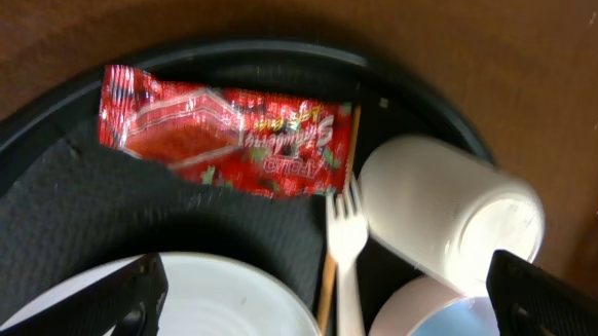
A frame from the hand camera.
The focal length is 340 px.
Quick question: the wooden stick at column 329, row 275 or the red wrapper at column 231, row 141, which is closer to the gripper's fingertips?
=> the red wrapper
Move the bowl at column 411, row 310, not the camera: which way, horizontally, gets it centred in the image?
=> left
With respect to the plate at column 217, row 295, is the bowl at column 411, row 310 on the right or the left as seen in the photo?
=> right
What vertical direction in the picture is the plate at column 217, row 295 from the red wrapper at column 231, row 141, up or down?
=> down
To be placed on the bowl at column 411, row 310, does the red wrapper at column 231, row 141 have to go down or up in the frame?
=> down
